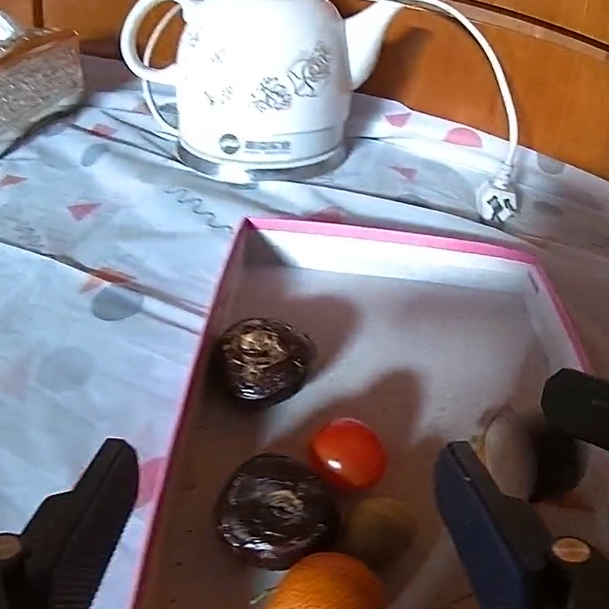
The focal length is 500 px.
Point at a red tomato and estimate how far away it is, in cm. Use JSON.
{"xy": [350, 457], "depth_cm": 18.1}
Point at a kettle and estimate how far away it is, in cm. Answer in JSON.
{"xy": [268, 69], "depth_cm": 34.0}
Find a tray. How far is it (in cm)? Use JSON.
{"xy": [432, 332], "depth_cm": 26.9}
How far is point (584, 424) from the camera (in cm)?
12.2
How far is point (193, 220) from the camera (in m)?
0.335
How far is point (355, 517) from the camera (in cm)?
16.6
